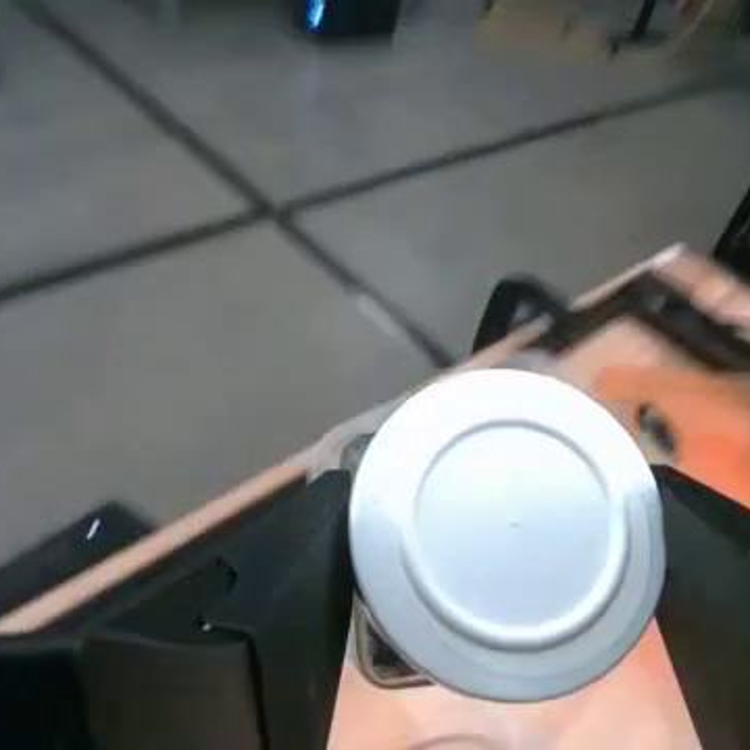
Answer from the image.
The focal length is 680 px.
the white lid at (507, 526) depth (from camera) (metres):
0.090
